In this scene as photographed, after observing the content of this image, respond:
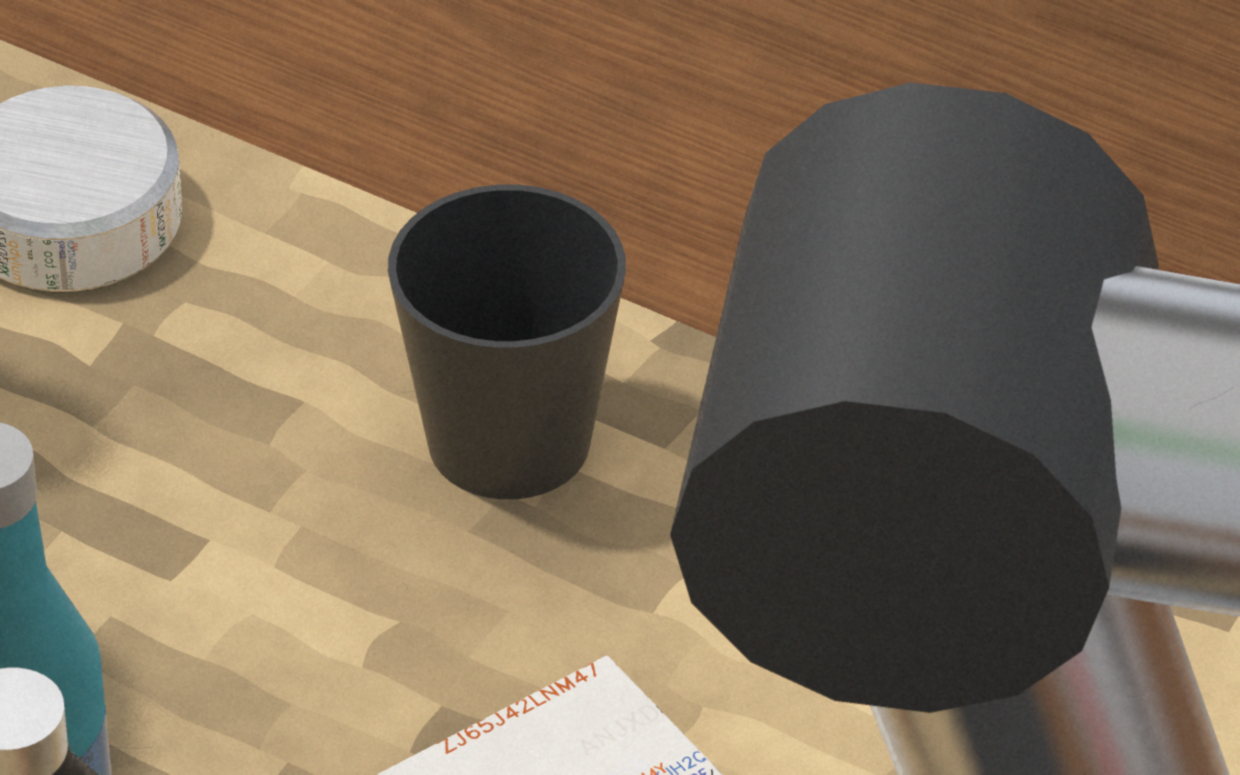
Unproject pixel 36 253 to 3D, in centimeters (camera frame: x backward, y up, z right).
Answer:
(-206.4, 5.0, -21.6)

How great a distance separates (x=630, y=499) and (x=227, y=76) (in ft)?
4.20

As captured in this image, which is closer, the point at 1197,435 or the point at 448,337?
the point at 1197,435

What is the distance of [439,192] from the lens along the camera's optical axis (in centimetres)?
317.3

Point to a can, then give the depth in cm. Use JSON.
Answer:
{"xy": [83, 188], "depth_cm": 207.2}

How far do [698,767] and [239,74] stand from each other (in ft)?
4.65

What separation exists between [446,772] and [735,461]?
542 mm

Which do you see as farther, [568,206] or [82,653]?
[568,206]

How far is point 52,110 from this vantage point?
6.898 ft

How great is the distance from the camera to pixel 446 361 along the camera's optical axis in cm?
195.1

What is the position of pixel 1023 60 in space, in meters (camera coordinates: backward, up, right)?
(-3.257, 0.191, 0.236)

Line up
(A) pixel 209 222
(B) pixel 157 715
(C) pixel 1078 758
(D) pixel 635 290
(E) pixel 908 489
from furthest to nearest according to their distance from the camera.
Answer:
(D) pixel 635 290 > (A) pixel 209 222 > (B) pixel 157 715 > (C) pixel 1078 758 > (E) pixel 908 489

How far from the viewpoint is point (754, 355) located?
1375 millimetres

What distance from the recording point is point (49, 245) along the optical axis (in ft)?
6.76

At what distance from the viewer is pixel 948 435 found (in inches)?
52.83

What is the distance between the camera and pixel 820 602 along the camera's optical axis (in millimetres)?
1390

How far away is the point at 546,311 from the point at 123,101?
0.20 m

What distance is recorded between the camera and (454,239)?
6.558 feet
